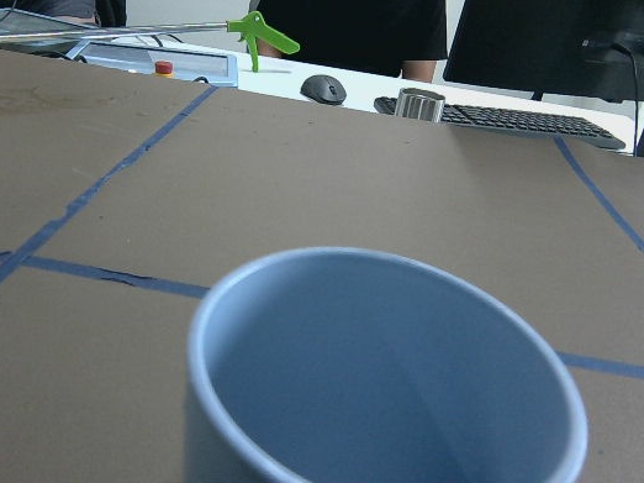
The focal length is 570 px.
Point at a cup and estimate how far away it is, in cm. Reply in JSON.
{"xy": [346, 365], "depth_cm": 15.0}
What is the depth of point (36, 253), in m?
0.311
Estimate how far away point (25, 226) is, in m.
0.334
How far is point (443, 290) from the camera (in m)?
0.140
